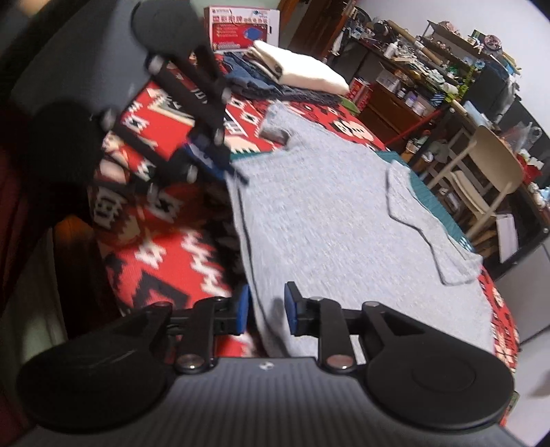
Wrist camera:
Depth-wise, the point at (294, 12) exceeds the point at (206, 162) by 2.109 m.
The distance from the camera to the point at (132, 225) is 0.183 m.
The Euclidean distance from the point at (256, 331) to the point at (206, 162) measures 0.113 m.
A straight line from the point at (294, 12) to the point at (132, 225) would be 3.318 m long.
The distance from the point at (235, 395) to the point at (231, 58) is 0.589 m.
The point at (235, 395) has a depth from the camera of 0.045 m.
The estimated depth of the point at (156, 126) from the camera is 0.268 m.
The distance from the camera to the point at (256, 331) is 0.155 m.
